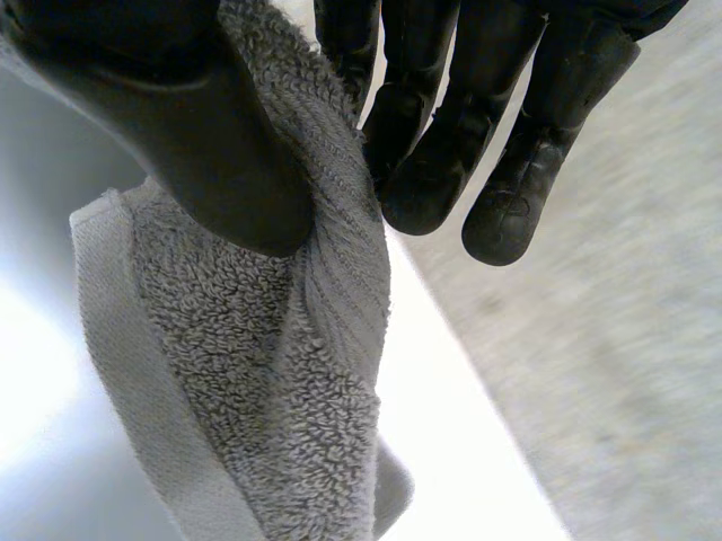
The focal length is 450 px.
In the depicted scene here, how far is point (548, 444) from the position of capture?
551 millimetres

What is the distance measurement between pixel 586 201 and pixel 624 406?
9.60 inches

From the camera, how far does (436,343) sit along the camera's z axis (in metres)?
0.59

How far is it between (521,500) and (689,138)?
1.495ft

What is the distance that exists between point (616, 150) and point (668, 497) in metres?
0.39

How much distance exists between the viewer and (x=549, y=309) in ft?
1.82

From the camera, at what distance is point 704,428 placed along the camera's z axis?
1.536ft

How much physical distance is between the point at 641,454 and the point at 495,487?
0.548 ft

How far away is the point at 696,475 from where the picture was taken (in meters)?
0.47

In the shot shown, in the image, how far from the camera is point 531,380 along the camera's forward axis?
56.4 centimetres

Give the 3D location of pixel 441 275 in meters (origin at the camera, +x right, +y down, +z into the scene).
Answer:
(0.120, 0.012, 0.634)

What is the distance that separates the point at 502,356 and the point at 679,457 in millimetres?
211

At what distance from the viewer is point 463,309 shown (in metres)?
0.62

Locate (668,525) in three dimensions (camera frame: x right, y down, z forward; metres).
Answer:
(0.341, 0.284, 0.483)

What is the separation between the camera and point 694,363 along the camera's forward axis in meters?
0.47

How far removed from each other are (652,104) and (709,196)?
120 millimetres

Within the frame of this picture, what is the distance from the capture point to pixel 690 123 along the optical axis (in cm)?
47.9

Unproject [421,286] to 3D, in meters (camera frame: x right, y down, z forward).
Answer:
(0.093, 0.029, 0.643)
